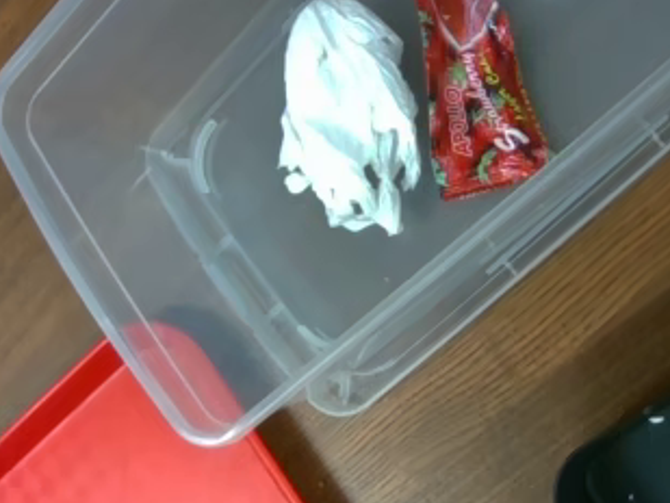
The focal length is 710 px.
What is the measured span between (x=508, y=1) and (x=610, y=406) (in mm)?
191

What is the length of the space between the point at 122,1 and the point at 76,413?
0.23m

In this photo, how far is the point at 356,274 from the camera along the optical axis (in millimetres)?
349

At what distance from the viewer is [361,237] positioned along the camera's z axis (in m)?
0.35

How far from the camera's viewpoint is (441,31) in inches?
12.73

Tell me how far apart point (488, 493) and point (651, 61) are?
208 mm

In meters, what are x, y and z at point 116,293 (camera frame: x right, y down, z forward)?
(-0.085, 0.018, 0.294)

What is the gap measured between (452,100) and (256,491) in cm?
21.8

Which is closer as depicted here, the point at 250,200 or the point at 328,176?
the point at 328,176

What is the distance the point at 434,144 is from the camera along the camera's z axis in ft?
1.04

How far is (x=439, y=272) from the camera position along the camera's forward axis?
0.23 m

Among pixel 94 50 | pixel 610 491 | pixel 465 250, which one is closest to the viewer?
pixel 465 250

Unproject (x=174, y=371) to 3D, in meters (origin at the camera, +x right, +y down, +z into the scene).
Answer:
(-0.061, 0.047, 0.281)

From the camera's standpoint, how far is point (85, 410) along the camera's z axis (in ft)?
1.36

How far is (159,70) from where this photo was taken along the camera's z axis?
35.9 centimetres

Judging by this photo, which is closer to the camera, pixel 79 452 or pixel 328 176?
pixel 328 176

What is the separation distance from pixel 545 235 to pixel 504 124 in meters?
0.05

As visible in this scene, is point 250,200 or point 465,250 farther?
point 250,200

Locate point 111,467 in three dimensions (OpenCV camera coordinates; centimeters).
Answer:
(-12.3, 12.1, 40.6)

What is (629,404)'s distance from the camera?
0.29m

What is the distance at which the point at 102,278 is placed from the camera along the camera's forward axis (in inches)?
11.65

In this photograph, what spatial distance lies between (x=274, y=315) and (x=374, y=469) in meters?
0.09

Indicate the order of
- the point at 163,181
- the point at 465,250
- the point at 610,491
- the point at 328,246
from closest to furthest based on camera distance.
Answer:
1. the point at 465,250
2. the point at 610,491
3. the point at 328,246
4. the point at 163,181
